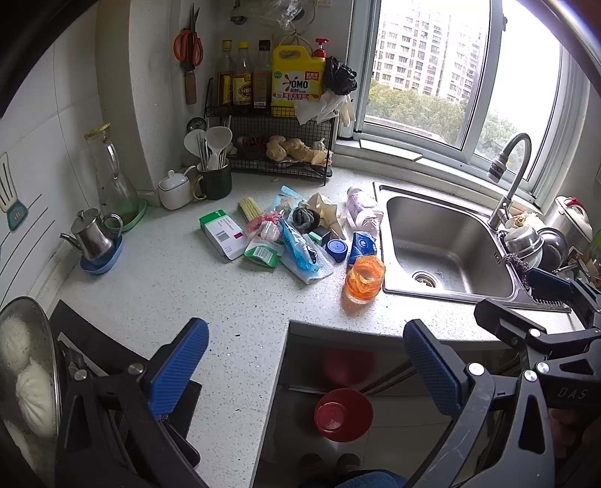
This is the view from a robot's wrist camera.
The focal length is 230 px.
Measured from the camera, the surface at 243,253 is 43.1 centimetres away.
The surface at 297,282 has a depth from the camera of 39.1 centimetres.
Of the surface at 275,353 and the surface at 406,314, nearest the camera position is the surface at 275,353.
The depth of the surface at 208,212 is 51.7 centimetres.
The Euclidean distance from the surface at 275,353 to the surface at 313,408 measures 78.3 centimetres.
